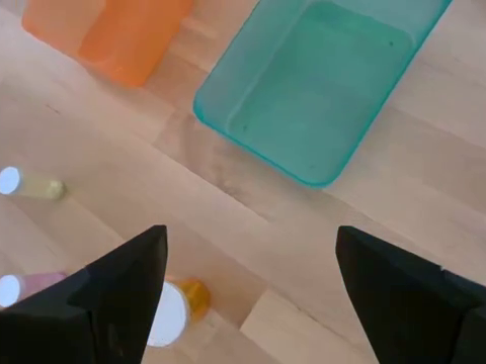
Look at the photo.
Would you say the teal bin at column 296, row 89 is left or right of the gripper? Right.
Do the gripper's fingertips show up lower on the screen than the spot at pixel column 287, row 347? No.
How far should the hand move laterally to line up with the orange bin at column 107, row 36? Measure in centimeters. 15.2 centimeters left.
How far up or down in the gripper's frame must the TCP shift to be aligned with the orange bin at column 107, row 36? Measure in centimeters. 7.9 centimeters up.
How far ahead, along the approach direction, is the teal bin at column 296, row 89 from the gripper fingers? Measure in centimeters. Approximately 22.9 centimeters.
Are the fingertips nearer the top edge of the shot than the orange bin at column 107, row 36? No.
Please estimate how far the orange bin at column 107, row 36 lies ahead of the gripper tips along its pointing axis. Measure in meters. Approximately 0.327 meters.
